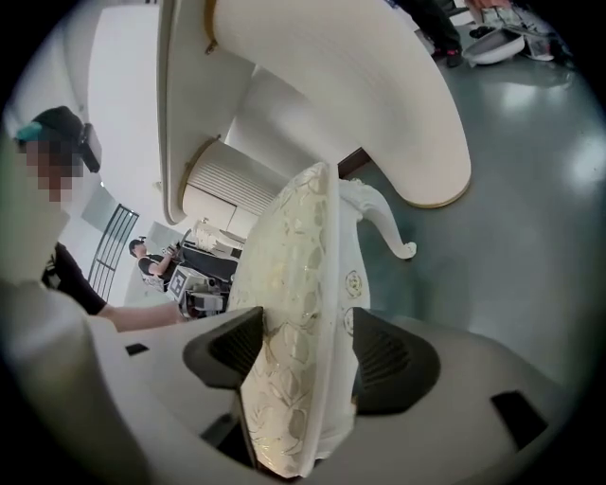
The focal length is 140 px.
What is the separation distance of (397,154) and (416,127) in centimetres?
8.0

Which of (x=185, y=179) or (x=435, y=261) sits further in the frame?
(x=185, y=179)

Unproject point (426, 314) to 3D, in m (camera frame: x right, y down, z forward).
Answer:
(0.331, 0.207, 0.283)

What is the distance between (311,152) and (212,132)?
19.91 inches

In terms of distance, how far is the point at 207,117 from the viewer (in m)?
0.380

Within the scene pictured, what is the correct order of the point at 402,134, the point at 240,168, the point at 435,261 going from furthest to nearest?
the point at 240,168 → the point at 435,261 → the point at 402,134

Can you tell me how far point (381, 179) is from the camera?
0.580 m

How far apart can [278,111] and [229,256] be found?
1.950m

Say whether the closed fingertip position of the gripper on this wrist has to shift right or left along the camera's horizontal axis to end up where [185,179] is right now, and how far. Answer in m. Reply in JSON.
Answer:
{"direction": "left", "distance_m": 0.432}

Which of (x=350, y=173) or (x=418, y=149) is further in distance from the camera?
(x=350, y=173)

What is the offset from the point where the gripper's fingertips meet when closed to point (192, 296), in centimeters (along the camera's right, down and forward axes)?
(-21.1, 6.4, 12.2)

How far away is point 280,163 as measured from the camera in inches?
32.55

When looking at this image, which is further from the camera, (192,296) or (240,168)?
(240,168)

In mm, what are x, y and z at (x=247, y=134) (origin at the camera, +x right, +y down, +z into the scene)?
(-311, -583, 666)

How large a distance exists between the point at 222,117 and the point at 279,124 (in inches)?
10.86

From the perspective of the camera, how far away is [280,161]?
32.02 inches

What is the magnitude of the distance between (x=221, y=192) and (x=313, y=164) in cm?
54.9

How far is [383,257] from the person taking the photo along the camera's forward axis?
0.459 m

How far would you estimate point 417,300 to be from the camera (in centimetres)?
31.9

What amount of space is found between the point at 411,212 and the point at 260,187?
0.583 meters

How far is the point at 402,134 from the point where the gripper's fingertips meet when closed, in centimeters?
34.8

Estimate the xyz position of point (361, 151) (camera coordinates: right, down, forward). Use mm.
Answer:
(305, -456, 650)

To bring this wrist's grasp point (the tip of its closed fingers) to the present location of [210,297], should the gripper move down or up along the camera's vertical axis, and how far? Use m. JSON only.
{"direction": "down", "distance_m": 0.062}

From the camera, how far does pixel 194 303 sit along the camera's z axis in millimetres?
225

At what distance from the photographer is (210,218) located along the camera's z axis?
54.9 centimetres

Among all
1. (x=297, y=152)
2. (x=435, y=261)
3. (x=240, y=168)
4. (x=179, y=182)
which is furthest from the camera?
(x=297, y=152)

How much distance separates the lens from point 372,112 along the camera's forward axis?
0.201 meters
